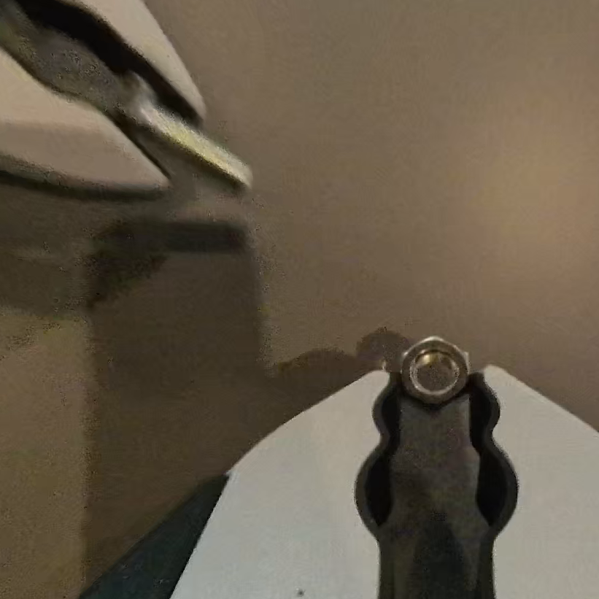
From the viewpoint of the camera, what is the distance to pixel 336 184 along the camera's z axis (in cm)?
21.4

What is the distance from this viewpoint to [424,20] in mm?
243

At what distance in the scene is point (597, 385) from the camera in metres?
0.17

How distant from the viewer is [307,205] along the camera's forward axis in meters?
0.21

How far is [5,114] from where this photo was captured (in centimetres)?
17.6
